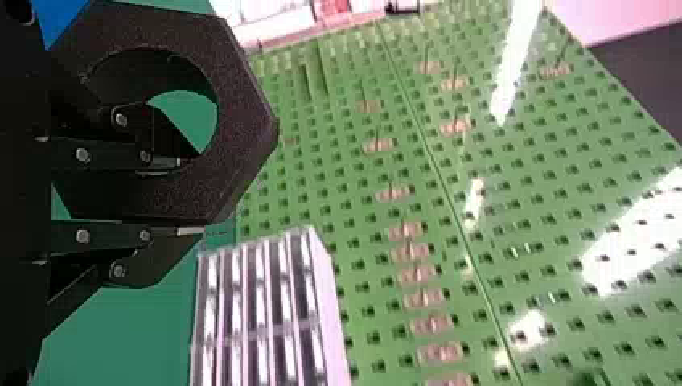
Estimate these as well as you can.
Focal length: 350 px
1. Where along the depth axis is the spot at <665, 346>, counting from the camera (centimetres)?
54.8 cm
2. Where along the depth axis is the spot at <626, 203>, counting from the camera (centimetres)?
68.9 cm
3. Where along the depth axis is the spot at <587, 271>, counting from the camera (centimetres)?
62.9 cm
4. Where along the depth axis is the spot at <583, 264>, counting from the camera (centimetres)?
63.6 cm
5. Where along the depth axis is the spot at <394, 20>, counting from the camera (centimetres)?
116.4 cm
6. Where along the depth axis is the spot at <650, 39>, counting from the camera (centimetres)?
204.3 cm
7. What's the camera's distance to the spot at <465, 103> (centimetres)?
90.5 cm
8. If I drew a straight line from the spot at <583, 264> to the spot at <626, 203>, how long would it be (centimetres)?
17.6 cm
